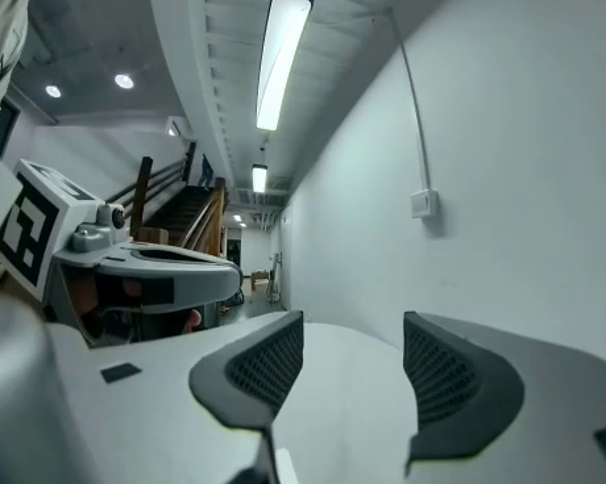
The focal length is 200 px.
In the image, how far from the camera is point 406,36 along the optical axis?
0.57m

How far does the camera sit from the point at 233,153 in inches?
111.68

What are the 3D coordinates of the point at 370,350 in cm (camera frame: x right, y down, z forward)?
(27.0, 47.3, 77.9)

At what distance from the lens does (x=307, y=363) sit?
740 millimetres

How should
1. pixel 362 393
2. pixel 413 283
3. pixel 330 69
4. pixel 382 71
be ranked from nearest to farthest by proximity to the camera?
pixel 362 393 < pixel 413 283 < pixel 382 71 < pixel 330 69

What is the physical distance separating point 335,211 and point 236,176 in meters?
3.06

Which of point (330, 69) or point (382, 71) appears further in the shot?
point (330, 69)

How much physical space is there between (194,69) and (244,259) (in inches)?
177.13

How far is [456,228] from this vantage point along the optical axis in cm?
46.8

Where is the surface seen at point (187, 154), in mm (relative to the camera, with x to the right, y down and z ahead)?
(-3259, -2285, 5003)

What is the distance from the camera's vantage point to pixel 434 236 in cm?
55.5

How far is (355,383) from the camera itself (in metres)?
0.58

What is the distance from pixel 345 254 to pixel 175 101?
6009mm

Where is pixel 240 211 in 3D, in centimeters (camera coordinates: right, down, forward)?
(-152.0, -72.1, 481.2)

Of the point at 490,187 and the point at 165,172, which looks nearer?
the point at 490,187

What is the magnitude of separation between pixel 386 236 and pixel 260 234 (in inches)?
185.26

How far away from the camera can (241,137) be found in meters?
2.39

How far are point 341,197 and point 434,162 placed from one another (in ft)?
2.66

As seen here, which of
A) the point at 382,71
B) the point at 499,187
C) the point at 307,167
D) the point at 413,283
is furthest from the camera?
the point at 307,167

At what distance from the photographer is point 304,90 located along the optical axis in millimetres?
1502

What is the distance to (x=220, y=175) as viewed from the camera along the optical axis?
3.23 metres

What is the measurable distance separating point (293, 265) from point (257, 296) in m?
2.25

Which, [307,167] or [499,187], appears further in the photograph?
[307,167]
